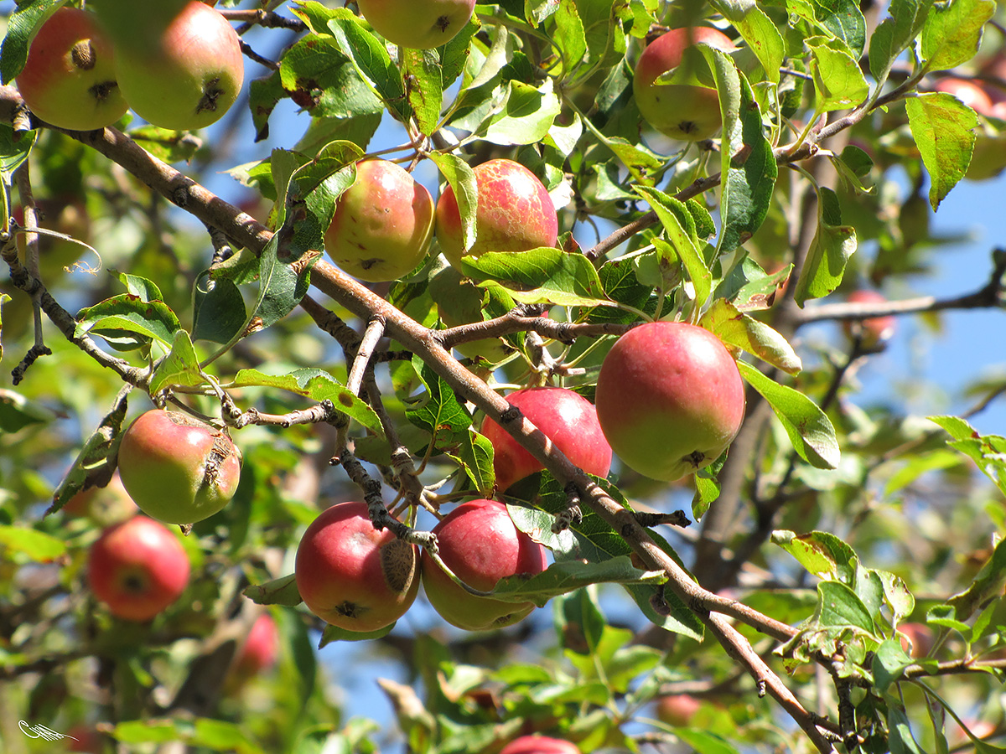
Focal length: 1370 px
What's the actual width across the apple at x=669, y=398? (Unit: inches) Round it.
Close to 3 in.
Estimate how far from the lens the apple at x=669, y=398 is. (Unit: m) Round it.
About 0.56 m from the camera.
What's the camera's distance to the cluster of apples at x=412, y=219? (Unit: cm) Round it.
Estimated at 64 cm.
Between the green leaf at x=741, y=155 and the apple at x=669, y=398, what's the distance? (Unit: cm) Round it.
Estimated: 13 cm.
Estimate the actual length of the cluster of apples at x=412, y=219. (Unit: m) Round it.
Around 0.11 m, longest side.
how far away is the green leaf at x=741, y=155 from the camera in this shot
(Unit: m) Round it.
That's 0.61 m.
